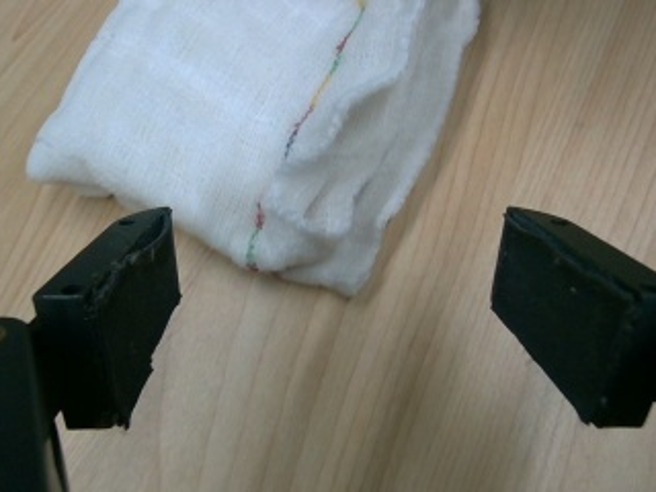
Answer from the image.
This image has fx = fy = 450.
1. If you measured straight from the spot at pixel 290,468 to the spot at pixel 544,130 with a ruler, what would you get in centimetres?
14.0 centimeters
2. Which one is farther, camera-wise: the spot at pixel 48,113 or the spot at pixel 175,445?
The spot at pixel 48,113
3. Out of the spot at pixel 544,130 and the spot at pixel 290,468, which one is the farther away?
The spot at pixel 544,130
4. Tell me how far it is between the spot at pixel 509,199 and the spot at pixel 175,445. In centimetres, please.
13.5 centimeters
5. distance camera the spot at pixel 509,199
In centimetres, please.
15.1 centimeters
6. What is the distance between the spot at pixel 58,19 and the spot at pixel 48,113, measured point to point in centimetres?
5.9 centimeters
